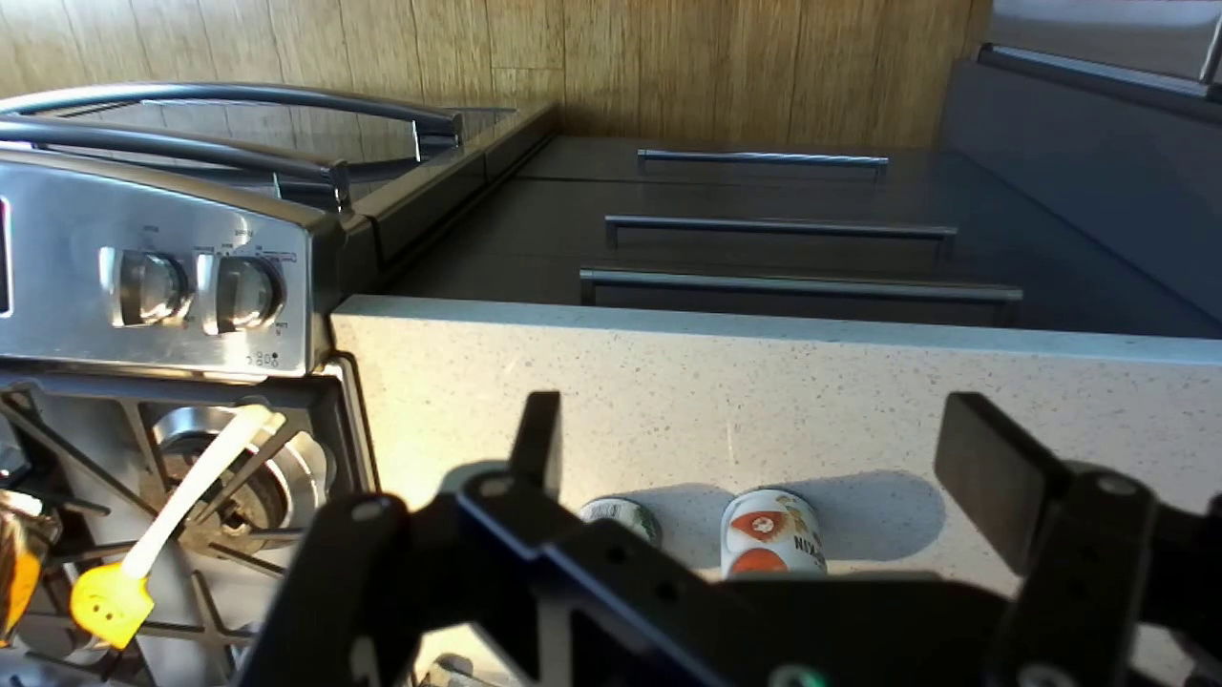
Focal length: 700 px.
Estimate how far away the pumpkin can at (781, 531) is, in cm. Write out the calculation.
Actual span ≈ 6.8 cm
Edges: (721, 533), (818, 530)
Span in pixels = √((818 − 721)² + (533 − 530)²) = 97 px
Distance from the camera = focal length × actual span ÷ span in pixels = 700 × 6.8 ÷ 97 = 49.1 cm
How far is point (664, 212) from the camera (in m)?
0.779
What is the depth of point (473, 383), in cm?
51.1
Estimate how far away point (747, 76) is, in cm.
121.1
